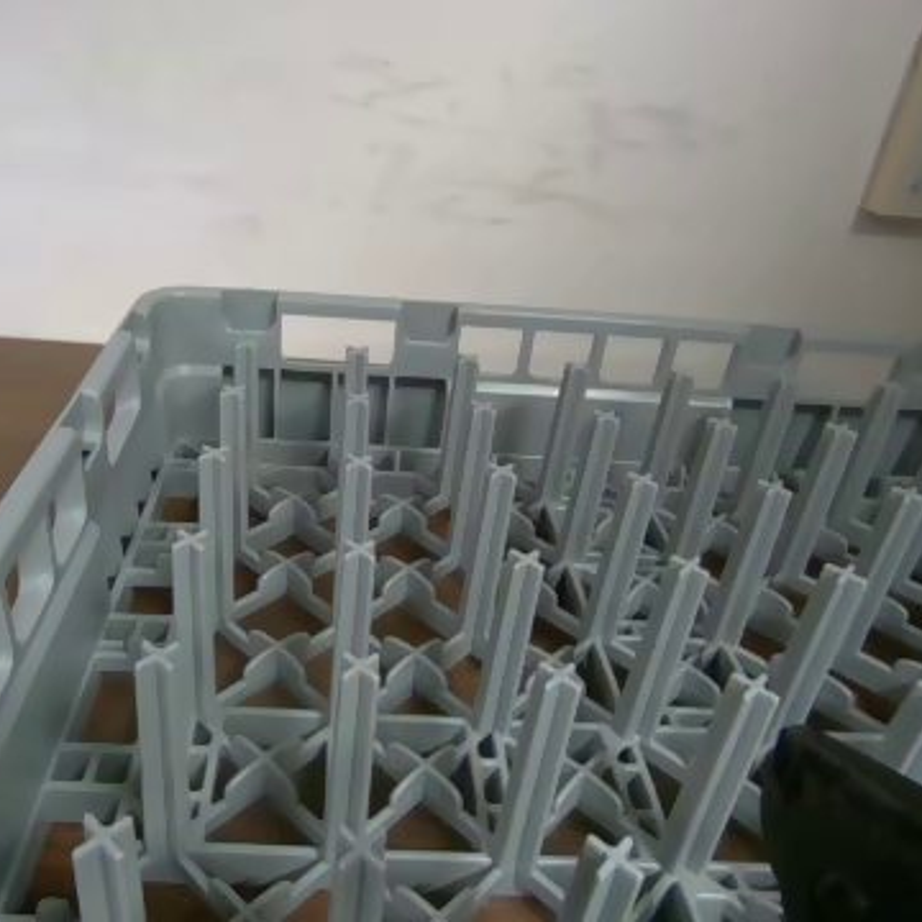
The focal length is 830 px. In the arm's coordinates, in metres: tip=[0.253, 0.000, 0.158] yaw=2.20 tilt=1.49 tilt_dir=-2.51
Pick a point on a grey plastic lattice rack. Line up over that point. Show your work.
Grey plastic lattice rack: pixel (308, 746)
Going straight down, the gripper lands: below the image
Offset right in the image ~ -0.009 m
Offset up in the image ~ 0.137 m
Image right, in the arm's axes = (cos(yaw), sin(yaw)) = (cos(2.20), sin(2.20)) = (-0.589, 0.808)
Image up, in the arm's axes = (-sin(yaw), cos(yaw)) = (-0.808, -0.589)
Move = offset right * image right + offset up * image up = -0.009 * (-0.589, 0.808) + 0.137 * (-0.808, -0.589) = (-0.105, -0.088) m
Goal = tip + move = (0.253, 0.000) + (-0.105, -0.088) = (0.148, -0.088) m
Length of the move = sqrt((-0.105)**2 + (-0.088)**2) = 0.137 m
Lined up before moving (within 0.02 m)? 0.137 >= 0.02, so no
